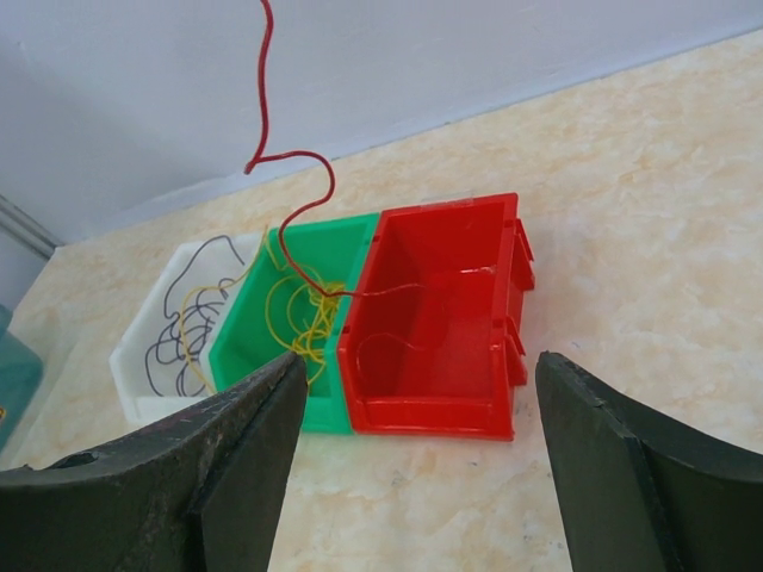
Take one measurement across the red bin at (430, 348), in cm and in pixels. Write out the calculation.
Real span ≈ 18.2 cm
Edges: (430, 434), (440, 203)
Span in the image = sqrt((440 - 430)^2 + (434 - 203)^2) = 231 px
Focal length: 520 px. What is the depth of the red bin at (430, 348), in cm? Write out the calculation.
Depth = focal length * real span / span in the image = 520 * 18.2 / 231 = 41.0 cm
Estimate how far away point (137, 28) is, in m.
0.597
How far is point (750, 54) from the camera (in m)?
0.522
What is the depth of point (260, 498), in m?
0.108
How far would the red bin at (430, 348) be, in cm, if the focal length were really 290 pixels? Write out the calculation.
Depth = focal length * real span / span in the image = 290 * 18.2 / 231 = 22.8 cm
